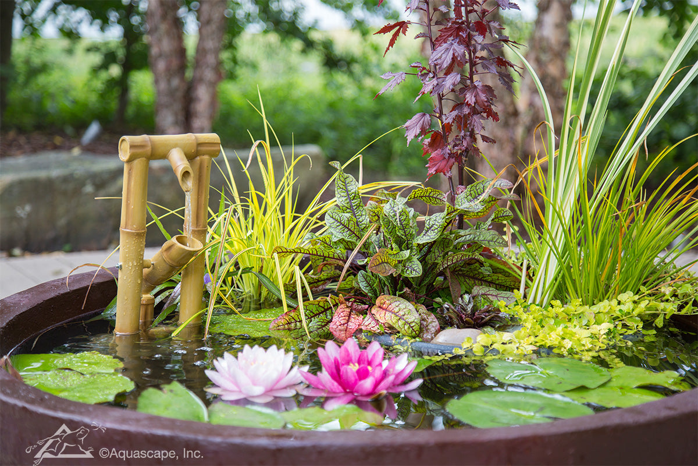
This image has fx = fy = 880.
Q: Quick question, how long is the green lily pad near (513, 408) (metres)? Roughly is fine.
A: 0.14
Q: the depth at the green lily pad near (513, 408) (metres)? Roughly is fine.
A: 0.85
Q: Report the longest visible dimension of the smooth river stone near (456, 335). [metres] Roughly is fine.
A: 0.06
